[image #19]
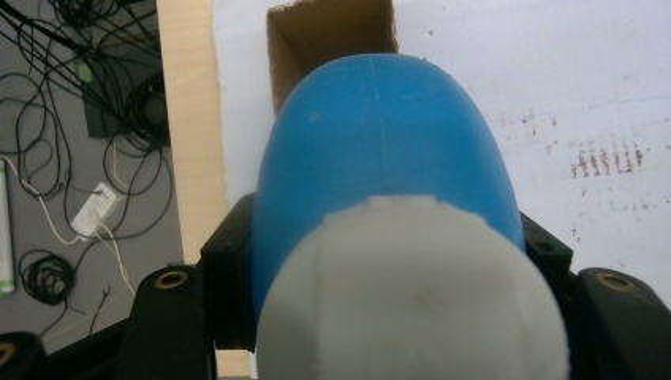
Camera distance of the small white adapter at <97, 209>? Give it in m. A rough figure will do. 1.2m
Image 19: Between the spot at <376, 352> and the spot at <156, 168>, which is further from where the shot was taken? The spot at <156, 168>
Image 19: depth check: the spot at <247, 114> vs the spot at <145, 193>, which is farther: The spot at <145, 193>
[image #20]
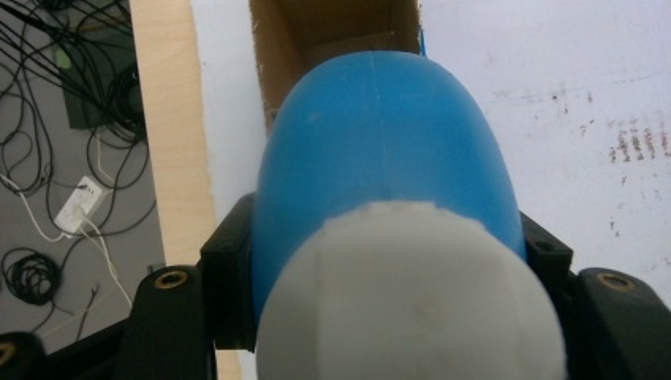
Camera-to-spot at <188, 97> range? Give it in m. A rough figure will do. 0.4m
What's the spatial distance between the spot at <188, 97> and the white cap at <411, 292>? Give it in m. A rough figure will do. 0.4m
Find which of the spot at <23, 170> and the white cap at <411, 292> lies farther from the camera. The spot at <23, 170>
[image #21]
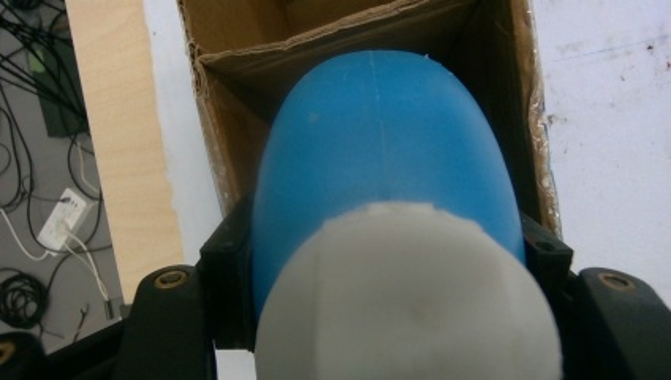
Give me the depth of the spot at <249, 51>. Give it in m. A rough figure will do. 0.1m
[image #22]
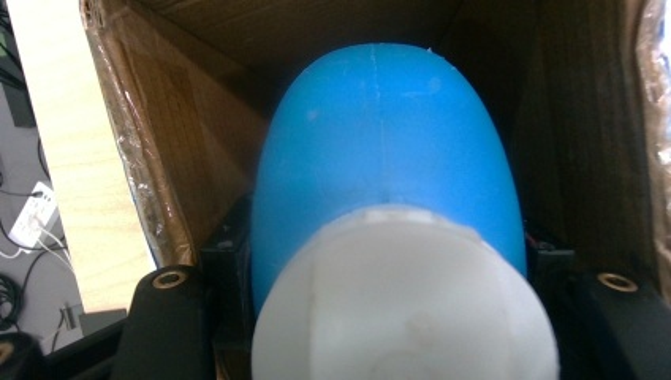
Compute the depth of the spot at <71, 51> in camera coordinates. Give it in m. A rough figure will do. 0.3m
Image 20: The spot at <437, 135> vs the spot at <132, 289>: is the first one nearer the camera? Yes
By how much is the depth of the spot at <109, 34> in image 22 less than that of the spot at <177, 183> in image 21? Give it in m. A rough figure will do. 0.2m
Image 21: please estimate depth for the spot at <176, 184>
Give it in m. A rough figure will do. 0.3m
